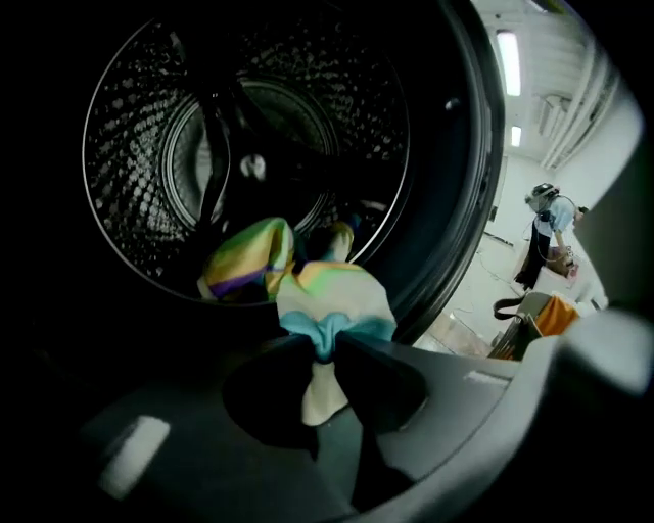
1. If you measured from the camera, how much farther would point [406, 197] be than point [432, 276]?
Estimated 3.4 centimetres.
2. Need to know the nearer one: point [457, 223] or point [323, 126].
Should be point [457, 223].
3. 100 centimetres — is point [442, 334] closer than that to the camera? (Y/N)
Y
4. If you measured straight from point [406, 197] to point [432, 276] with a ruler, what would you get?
That's roughly 10.1 centimetres.
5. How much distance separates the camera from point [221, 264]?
Looks like 14.9 centimetres.
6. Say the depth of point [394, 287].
Point [394, 287] sits about 14.9 centimetres away.
